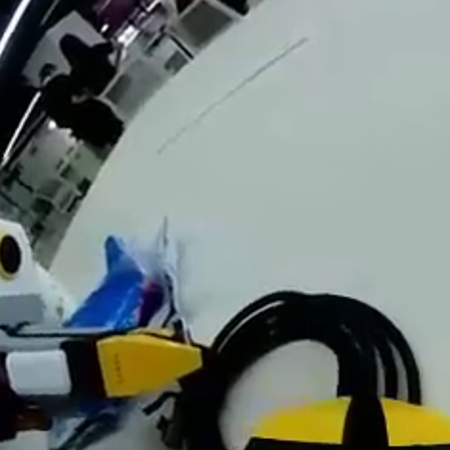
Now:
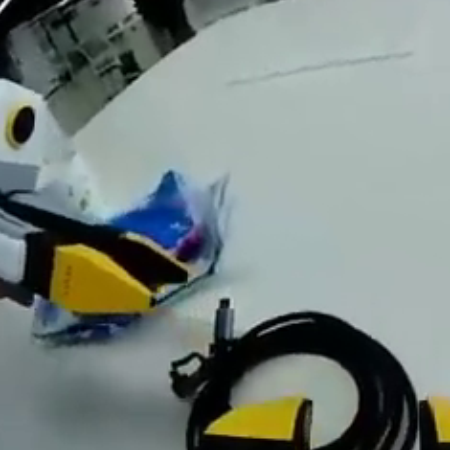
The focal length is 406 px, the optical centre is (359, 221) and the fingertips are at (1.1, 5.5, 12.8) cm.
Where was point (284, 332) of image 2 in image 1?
[247, 331]
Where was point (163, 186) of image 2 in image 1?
[110, 256]
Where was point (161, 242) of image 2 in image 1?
[125, 311]
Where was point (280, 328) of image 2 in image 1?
[241, 328]
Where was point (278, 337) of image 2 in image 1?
[243, 342]
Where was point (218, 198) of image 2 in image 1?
[162, 241]
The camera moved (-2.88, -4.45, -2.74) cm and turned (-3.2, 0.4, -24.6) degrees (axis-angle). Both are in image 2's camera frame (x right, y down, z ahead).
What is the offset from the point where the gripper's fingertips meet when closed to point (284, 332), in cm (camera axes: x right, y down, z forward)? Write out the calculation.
In image 1: (247, 331)
Lens distortion: small
Without the rotation = (247, 331) rotated by (3.2, -0.4, 24.6) degrees = (215, 251)
Parallax in y = 251 - 332 = -81 px
Pixels from centre = 251 - 221 = 30 px
Depth = (focal length * move down - pixels from centre * move ahead) / parallax = (406 * (-4.45) - 30 * (-2.74)) / (-81) = (-1806.7 - (-82.2)) / (-81) = -1724.5 / (-81) = 21.3 cm
Right of the camera ≈ -4.1 cm
Down from the camera ≈ 6.1 cm
From the fingertips = (right, down, depth) - fingertips = (-4.1, 6.1, 21.3) - (1.1, 5.5, 12.8) = (-5.2, 0.6, 8.5) cm
Between the fingers? no
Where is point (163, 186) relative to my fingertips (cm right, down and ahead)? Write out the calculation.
In image 1: (110, 256)
Lens distortion: too large to triangulate
Depth by eye ≈ 29.5 cm
Right of the camera ≈ -15.6 cm
Down from the camera ≈ -2.8 cm
From the fingertips = (right, down, depth) - fingertips = (-15.6, -2.8, 29.5) - (1.1, 5.5, 12.8) = (-16.7, -8.3, 16.7) cm
Between the fingers? no
